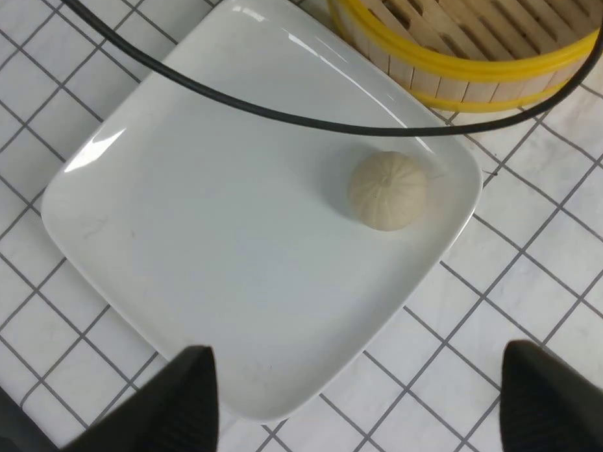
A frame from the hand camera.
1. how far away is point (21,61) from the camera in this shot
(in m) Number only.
0.46
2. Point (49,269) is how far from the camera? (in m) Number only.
0.43
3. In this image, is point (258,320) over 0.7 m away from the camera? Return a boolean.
false
